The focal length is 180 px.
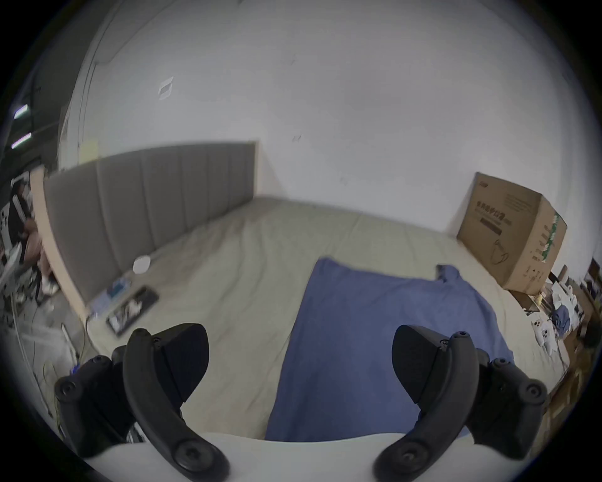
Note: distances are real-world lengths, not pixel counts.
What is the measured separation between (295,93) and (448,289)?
1.300 m

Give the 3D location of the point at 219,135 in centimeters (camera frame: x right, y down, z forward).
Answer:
(-63.6, -82.0, 112.8)

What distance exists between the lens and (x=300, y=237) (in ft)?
2.310

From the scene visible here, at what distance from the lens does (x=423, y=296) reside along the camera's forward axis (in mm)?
449

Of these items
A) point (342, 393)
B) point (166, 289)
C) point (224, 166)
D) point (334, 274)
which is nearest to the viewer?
point (342, 393)

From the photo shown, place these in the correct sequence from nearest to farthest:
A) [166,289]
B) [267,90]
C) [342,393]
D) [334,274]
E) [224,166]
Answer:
1. [342,393]
2. [166,289]
3. [334,274]
4. [224,166]
5. [267,90]

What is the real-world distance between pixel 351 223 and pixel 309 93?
2.802 feet

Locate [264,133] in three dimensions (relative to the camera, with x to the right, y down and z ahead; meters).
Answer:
(-0.249, -0.730, 1.049)

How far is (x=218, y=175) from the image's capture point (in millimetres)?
746

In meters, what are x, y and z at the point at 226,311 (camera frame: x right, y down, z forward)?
(-0.165, 0.153, 0.351)

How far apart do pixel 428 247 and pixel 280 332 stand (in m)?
0.892

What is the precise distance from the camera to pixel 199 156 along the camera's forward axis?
1.948 ft

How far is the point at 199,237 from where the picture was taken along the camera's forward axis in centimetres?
59.9

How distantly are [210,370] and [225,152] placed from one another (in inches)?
33.63

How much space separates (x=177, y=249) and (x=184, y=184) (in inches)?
9.84

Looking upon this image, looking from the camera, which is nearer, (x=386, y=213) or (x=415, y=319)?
(x=415, y=319)

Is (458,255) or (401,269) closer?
(401,269)

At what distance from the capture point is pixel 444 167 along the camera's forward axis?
2.668 feet

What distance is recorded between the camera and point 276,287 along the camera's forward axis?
44.4 centimetres

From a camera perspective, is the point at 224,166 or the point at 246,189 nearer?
the point at 224,166

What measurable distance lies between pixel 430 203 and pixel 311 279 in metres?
0.988

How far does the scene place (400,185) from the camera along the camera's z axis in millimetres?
960

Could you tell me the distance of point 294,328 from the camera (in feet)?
1.127
